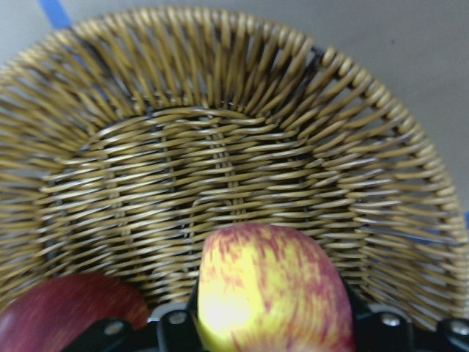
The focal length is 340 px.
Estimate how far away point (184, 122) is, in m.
0.185
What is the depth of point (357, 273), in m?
0.200
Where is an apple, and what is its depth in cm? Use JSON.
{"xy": [272, 293], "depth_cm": 10.7}
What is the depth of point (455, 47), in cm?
16.9
